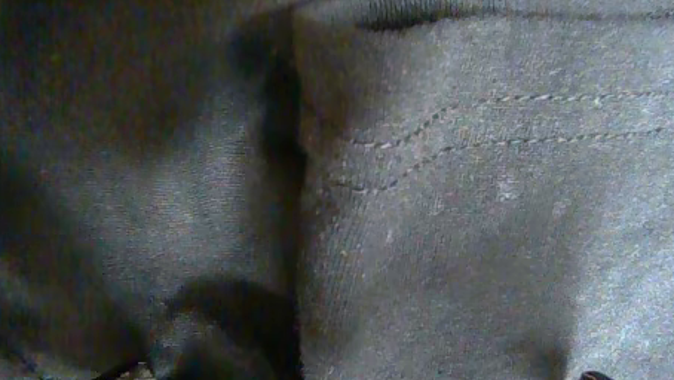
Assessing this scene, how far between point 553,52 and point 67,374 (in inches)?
4.31

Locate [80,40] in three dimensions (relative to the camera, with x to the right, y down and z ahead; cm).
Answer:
(-4.1, -2.4, 8.1)

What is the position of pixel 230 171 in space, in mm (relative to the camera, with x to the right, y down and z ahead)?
(-19, -3, 89)

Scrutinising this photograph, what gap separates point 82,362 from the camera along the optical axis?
0.316 ft

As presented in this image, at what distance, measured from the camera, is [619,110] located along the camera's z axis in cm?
8.6

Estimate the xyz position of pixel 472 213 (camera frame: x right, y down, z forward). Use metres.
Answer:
(0.025, 0.004, 0.087)

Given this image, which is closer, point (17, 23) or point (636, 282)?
point (17, 23)

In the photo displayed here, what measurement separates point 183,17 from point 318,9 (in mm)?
22

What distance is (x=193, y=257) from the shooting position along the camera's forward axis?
0.094m

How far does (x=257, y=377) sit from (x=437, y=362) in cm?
3.7

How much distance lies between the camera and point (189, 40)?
8.2cm

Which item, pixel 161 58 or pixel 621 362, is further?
pixel 621 362

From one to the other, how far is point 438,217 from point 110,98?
0.059 metres

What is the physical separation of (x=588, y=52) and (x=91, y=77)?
8.3 centimetres

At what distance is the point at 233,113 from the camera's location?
0.280 ft

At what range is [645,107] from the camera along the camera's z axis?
0.088 metres

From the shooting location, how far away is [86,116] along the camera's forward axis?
8.3cm

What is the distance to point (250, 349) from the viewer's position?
3.93 inches

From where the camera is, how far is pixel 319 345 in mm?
84

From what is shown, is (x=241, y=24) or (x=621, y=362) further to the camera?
(x=621, y=362)
